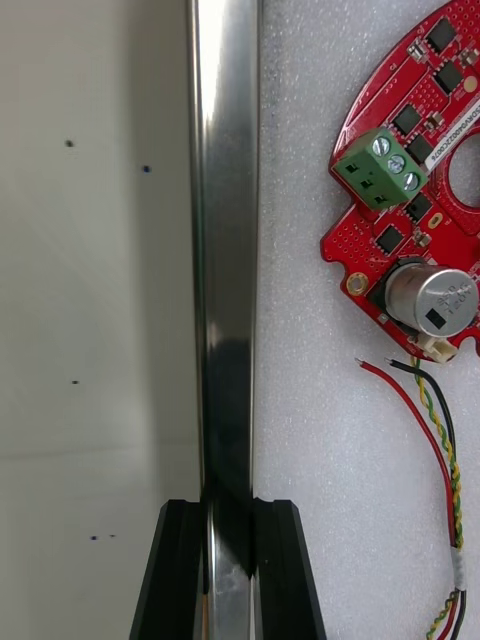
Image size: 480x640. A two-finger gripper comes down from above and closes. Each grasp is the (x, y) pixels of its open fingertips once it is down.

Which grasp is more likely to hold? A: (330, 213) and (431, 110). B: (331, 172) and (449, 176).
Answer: A

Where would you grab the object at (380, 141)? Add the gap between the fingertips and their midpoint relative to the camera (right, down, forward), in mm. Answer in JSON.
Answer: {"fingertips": [[332, 218], [441, 110]], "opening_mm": 44, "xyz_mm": [46, -46, 116]}

